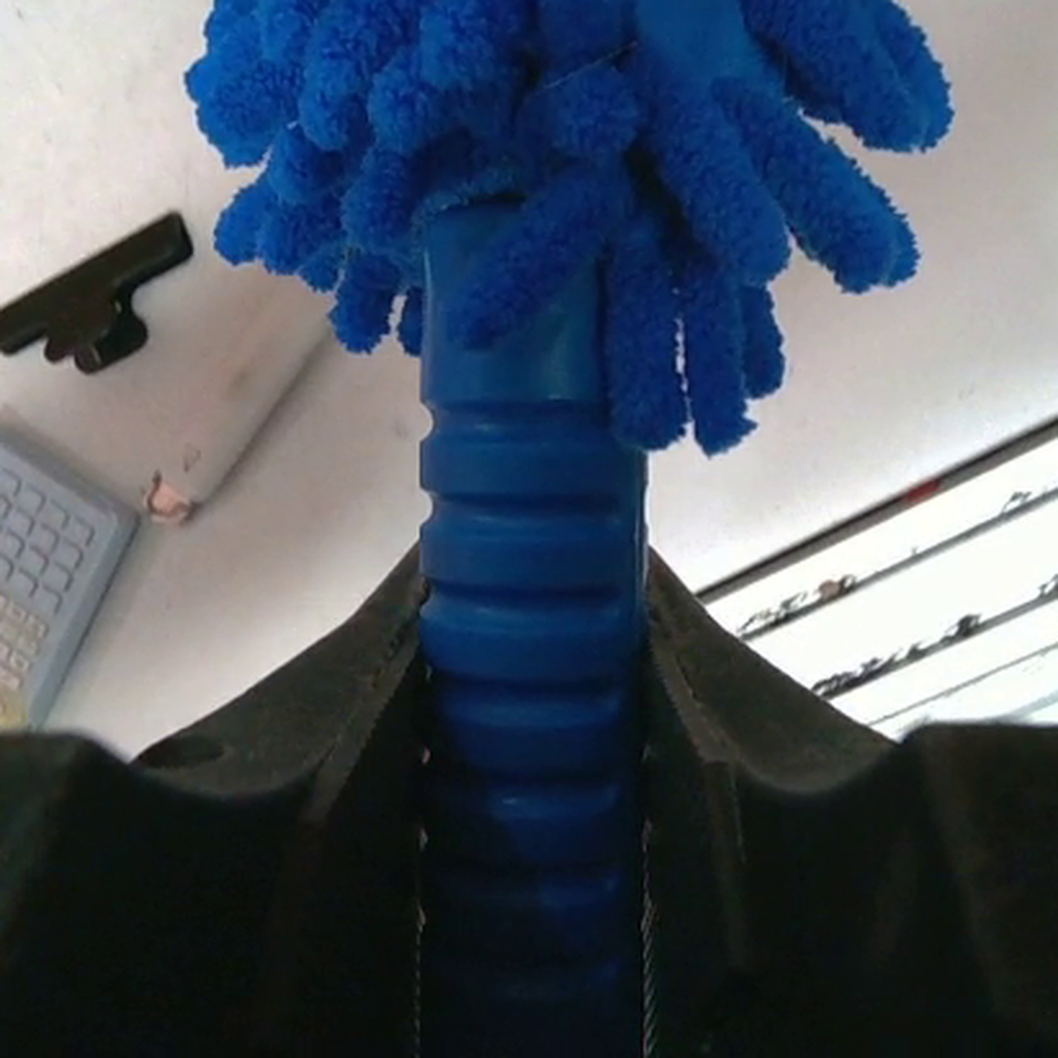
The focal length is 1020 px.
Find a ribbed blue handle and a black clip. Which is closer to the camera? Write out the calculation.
Ribbed blue handle: pixel (534, 531), depth ≈ 10.8 cm
Black clip: pixel (83, 312), depth ≈ 40.3 cm
Compare the depths: 10.8 < 40.3
Closer to the camera: ribbed blue handle
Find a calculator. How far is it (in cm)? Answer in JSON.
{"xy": [24, 544], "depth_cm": 40.7}
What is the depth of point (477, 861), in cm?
10.6
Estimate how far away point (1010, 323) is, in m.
0.334
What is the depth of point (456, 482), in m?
0.110
